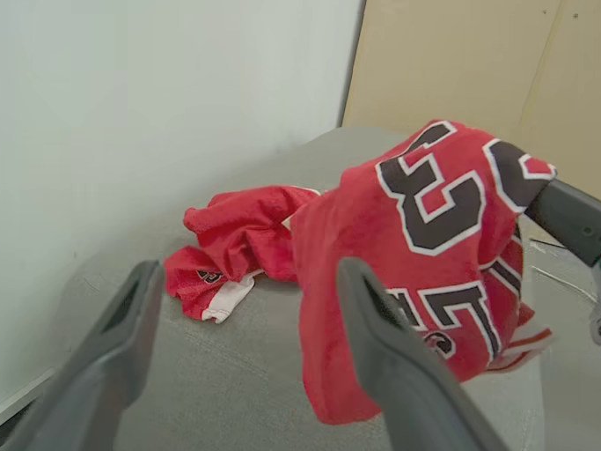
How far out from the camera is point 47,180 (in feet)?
1.842

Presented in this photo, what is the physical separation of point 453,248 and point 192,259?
13.30 inches

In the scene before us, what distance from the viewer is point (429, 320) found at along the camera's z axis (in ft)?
0.702

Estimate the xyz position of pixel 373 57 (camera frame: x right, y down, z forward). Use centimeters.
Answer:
(25.7, -60.2, 159.7)

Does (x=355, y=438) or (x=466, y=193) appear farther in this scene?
(x=355, y=438)

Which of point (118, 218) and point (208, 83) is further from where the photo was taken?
point (208, 83)

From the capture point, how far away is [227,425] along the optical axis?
417mm

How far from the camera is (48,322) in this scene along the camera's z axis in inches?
25.00

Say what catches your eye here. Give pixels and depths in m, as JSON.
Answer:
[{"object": "sofa", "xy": [205, 395], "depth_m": 0.424}]

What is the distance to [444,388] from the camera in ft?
0.231

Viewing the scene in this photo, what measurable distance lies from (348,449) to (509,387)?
0.580 ft

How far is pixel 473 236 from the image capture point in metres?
0.206

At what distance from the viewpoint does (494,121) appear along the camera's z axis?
1557 mm

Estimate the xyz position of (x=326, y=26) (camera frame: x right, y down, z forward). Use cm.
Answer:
(7.7, -60.5, 133.6)

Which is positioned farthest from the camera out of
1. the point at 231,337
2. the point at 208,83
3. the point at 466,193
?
the point at 208,83

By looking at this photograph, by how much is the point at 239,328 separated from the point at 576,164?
4.871 ft

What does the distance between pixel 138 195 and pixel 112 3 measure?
1.041 ft

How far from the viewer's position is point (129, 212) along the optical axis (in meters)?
0.748
